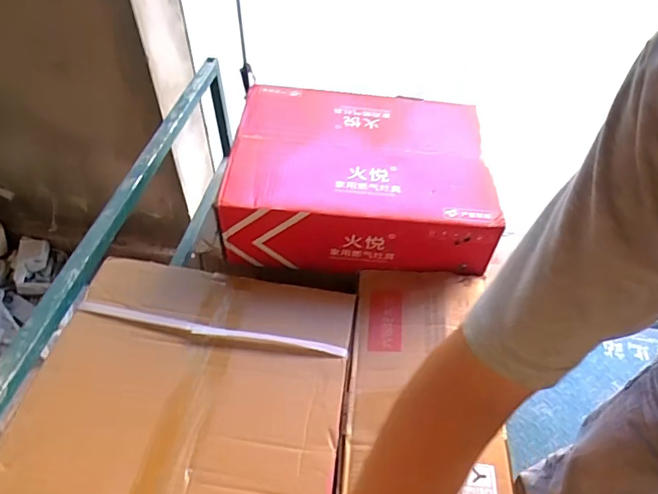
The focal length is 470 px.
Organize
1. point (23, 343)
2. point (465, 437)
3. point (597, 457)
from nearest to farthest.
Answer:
point (465, 437)
point (23, 343)
point (597, 457)

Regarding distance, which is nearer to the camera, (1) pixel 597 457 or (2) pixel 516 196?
(1) pixel 597 457

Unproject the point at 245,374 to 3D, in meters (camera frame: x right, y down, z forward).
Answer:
(-0.106, 0.162, 0.611)

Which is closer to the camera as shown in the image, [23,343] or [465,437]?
[465,437]

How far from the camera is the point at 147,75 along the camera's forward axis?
53.36 inches

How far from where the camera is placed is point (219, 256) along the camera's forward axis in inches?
30.66

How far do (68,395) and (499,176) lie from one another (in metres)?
0.792

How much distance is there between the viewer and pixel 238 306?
2.195 feet

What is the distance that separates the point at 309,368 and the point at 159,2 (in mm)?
1134

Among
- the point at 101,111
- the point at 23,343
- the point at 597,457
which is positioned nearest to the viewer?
the point at 23,343

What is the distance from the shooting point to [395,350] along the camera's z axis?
644 mm

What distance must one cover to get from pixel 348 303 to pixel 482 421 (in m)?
0.375

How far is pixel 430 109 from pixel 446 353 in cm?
62.7

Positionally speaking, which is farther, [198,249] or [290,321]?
[198,249]

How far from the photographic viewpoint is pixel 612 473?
0.654 meters

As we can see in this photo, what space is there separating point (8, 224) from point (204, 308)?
167.4 centimetres

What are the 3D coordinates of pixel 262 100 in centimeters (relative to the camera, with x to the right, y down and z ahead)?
(-11.5, -25.8, 84.0)

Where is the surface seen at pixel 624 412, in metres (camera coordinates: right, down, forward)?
(0.404, 0.226, 0.623)

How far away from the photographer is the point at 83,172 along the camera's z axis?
1756mm

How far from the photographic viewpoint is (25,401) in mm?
574

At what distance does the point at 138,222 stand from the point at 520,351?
1.702 metres

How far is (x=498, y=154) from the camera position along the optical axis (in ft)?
2.927

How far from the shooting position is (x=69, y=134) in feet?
5.414
